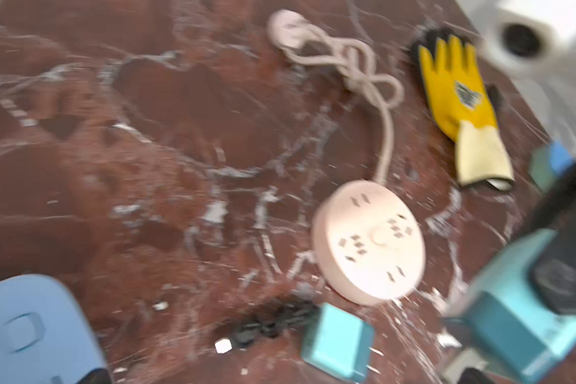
The depth of the yellow glove is 0.44 m.
For the teal plug at x=337, y=343, the width is 0.05 m.
